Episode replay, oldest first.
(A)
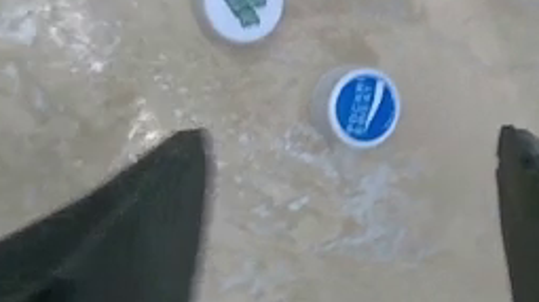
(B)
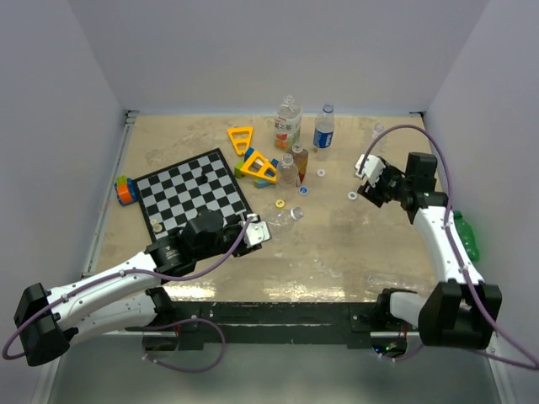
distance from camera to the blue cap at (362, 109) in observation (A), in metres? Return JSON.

{"answer_m": 0.303}

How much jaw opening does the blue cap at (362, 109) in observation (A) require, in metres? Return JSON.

{"answer_m": 0.027}

